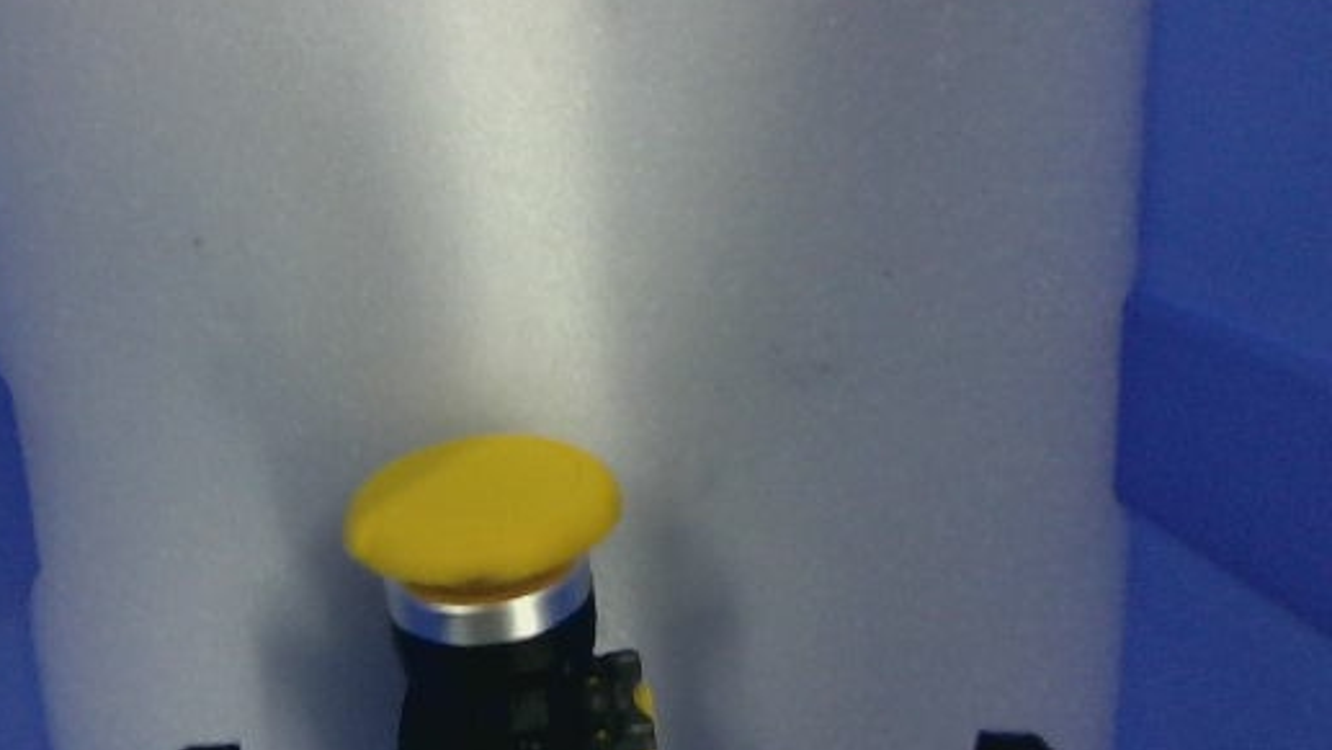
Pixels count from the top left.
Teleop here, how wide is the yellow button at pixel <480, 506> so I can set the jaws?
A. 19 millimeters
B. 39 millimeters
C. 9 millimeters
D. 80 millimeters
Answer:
B
